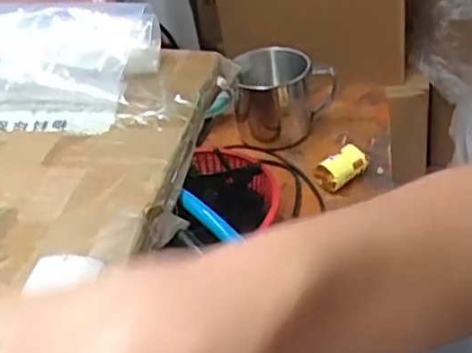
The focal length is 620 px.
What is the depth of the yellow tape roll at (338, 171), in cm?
50.5
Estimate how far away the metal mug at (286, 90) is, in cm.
55.6
